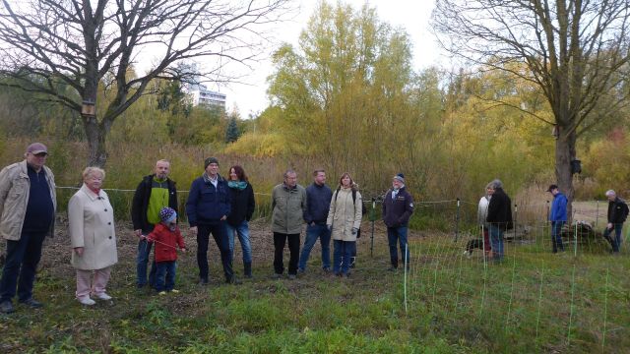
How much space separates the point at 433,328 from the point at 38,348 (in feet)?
11.4

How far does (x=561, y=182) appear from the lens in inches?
513

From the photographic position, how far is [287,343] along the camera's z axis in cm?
418

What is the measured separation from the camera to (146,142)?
51.0ft

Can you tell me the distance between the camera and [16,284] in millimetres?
4996

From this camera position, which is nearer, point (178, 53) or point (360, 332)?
point (360, 332)

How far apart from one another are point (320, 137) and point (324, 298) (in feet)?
33.2

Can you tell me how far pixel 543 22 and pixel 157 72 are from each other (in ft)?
29.7

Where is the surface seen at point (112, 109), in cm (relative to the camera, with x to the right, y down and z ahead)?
(-388, -129, 975)

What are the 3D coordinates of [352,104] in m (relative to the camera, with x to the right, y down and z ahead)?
(1.09, -2.07, 14.57)

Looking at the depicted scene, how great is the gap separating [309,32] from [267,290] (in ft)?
70.9

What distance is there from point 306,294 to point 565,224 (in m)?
8.12

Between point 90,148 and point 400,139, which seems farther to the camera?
point 400,139

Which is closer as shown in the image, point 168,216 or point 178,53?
point 168,216

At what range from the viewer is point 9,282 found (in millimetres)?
4898

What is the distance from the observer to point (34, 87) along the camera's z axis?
9.36 meters

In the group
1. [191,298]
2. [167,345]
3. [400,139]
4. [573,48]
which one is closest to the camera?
[167,345]

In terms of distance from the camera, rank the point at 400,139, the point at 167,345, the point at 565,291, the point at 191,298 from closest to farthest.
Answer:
the point at 167,345 < the point at 191,298 < the point at 565,291 < the point at 400,139

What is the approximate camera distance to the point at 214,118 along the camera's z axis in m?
38.5

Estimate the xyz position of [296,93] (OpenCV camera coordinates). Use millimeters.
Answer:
(-893, -4078, 24922)

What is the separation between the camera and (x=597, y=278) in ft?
24.7

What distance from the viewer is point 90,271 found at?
210 inches

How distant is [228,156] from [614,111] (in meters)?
10.4
